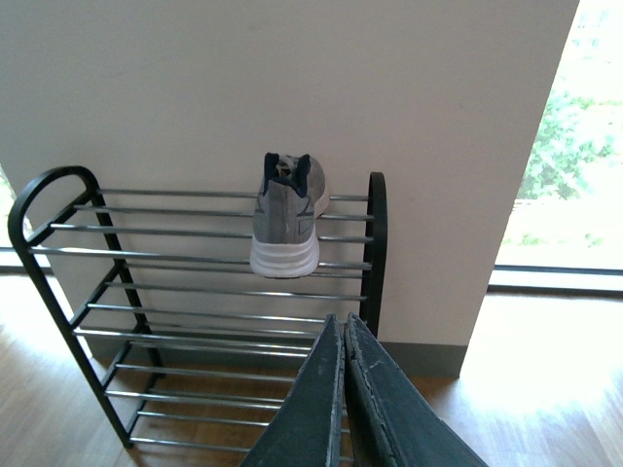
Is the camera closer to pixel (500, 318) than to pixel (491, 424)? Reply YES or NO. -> NO.
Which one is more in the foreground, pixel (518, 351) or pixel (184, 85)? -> Pixel (184, 85).
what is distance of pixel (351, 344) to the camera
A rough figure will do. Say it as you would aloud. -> Nine centimetres.
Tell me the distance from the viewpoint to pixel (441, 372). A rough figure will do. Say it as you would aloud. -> Ninety-one centimetres.
